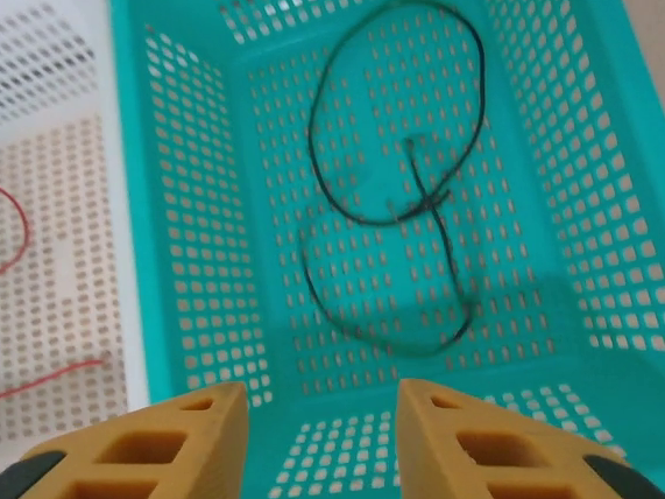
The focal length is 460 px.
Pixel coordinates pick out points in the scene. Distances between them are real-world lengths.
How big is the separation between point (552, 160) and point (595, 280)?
0.07 meters

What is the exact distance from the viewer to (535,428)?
73 millimetres

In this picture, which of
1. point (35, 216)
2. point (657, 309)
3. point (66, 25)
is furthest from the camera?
point (35, 216)

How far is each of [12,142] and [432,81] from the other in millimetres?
372

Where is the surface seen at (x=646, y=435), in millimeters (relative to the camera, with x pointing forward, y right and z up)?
(201, 135, -79)

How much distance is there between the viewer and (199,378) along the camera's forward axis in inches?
9.97

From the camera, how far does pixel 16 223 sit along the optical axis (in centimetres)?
39.0

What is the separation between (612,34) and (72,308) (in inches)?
15.78

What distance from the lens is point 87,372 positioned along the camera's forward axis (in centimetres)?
35.5

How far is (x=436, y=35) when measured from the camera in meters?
0.33

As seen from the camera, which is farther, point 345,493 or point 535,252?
point 535,252

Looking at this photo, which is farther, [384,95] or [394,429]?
[384,95]

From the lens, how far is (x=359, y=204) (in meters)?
0.33

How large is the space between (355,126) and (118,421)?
0.29 meters

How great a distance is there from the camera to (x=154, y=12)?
29.1cm

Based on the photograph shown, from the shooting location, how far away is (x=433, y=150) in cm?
32.0

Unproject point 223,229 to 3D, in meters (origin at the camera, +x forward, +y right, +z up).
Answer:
(0.308, -0.074, 0.014)

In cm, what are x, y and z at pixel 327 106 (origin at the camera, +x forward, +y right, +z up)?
(34.2, -0.4, 10.8)

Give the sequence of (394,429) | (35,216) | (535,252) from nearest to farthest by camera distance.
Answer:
(394,429)
(535,252)
(35,216)

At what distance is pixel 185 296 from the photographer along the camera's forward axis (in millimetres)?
258

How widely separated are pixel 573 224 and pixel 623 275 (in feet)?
0.15

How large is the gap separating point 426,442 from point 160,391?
0.643ft

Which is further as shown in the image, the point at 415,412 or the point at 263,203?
the point at 263,203
